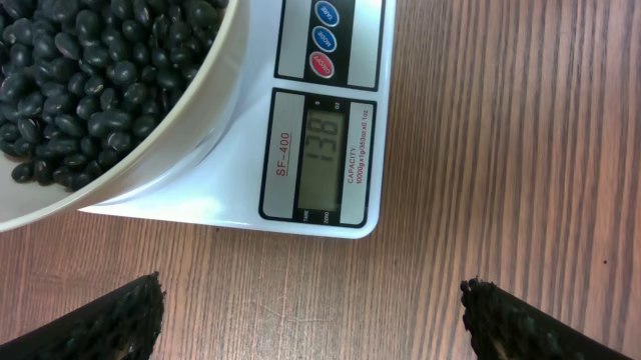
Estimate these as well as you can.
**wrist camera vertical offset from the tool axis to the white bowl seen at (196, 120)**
0.045 metres up.

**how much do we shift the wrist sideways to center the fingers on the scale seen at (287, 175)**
0.017 metres to the left.

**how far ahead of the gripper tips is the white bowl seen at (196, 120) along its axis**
Approximately 0.028 metres.

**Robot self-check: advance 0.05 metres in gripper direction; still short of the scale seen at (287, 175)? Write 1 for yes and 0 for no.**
1

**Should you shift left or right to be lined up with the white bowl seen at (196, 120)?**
Left.

